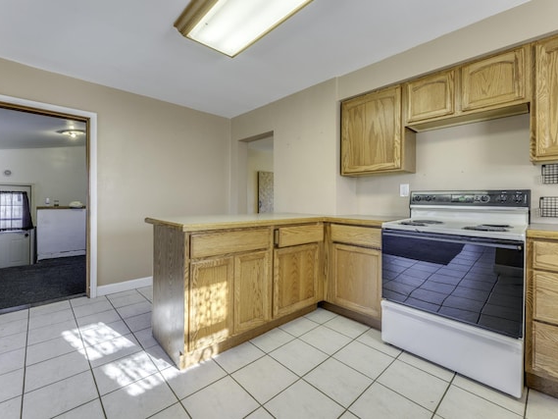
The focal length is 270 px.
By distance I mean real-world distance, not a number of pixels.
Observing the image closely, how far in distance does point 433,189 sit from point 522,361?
1.41 metres

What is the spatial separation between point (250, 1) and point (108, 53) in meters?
1.49

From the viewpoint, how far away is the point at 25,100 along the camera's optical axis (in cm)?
247

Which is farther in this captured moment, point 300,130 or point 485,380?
point 300,130

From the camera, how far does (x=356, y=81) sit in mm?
2685

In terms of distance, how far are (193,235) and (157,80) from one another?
206 cm

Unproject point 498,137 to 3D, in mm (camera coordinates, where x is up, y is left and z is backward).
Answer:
(568, -1740, -2195)

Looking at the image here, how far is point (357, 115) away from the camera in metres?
2.75

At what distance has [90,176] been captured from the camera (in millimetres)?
2872

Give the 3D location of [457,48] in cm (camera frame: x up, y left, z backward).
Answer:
(122, -135, -208)

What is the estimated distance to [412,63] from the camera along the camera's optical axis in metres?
2.32

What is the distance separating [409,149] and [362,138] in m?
0.44

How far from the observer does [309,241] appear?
8.13 ft

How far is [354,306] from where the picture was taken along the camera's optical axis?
7.80ft

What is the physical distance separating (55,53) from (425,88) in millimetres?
3193

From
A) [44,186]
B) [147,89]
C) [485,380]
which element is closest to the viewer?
[485,380]

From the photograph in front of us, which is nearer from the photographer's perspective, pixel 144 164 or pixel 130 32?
pixel 130 32

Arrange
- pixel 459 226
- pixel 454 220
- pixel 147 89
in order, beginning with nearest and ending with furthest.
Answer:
pixel 459 226
pixel 454 220
pixel 147 89

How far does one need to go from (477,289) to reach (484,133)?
1342 millimetres

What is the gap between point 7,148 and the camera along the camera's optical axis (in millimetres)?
5119

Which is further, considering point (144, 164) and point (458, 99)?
point (144, 164)

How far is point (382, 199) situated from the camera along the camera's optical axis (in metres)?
2.87

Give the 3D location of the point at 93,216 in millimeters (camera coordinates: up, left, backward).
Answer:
(-77, 2044, -2898)
